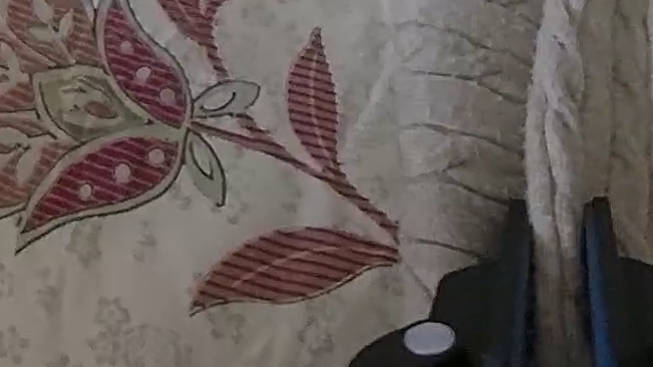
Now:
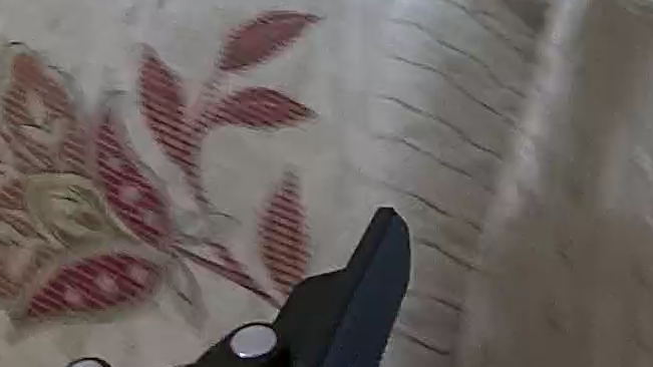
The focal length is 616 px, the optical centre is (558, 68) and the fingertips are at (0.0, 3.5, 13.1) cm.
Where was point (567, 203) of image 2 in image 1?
[619, 28]
